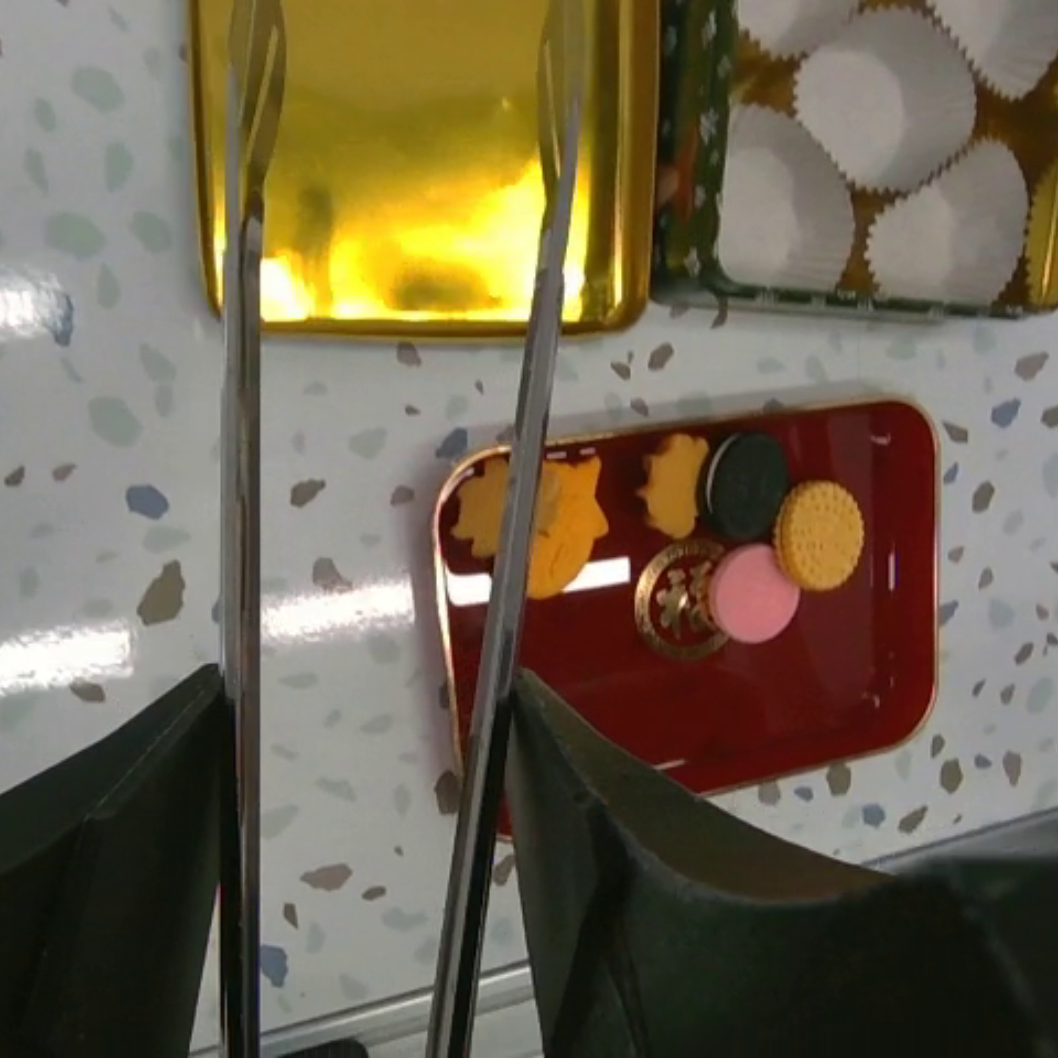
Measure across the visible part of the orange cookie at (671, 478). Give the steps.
Physical size ≈ 4.0 cm
Edge pixels: (662, 532), (679, 434)
Size in the image = √((679 − 662)² + (532 − 434)²) = 99 px
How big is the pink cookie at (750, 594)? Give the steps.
Physical size ≈ 3.8 cm
Edge pixels: (715, 619), (783, 573)
Size in the image = √((783 − 715)² + (619 − 573)²) = 82 px
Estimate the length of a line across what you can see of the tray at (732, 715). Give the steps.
Physical size ≈ 16.7 cm
Edge pixels: (713, 421), (755, 780)
Size in the image = √((755 − 713)² + (780 − 421)²) = 361 px
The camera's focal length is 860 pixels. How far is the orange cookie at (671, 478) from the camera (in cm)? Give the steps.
Depth = focal length × physical size ÷ size in the image = 860 × 4.0 ÷ 99 = 34.7 cm
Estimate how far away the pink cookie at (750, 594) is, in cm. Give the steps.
Depth = focal length × physical size ÷ size in the image = 860 × 3.8 ÷ 82 = 39.9 cm
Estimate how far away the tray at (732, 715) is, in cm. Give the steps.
Depth = focal length × physical size ÷ size in the image = 860 × 16.7 ÷ 361 = 39.8 cm
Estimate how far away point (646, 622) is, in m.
0.38
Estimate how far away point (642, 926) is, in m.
0.06
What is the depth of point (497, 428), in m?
0.35
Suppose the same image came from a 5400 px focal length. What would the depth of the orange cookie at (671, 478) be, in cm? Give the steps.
Depth = focal length × physical size ÷ size in the image = 5400 × 4.0 ÷ 99 = 218.2 cm
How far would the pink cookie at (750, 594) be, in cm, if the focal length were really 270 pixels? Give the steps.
Depth = focal length × physical size ÷ size in the image = 270 × 3.8 ÷ 82 = 12.5 cm
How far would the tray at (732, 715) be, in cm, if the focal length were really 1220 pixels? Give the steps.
Depth = focal length × physical size ÷ size in the image = 1220 × 16.7 ÷ 361 = 56.4 cm
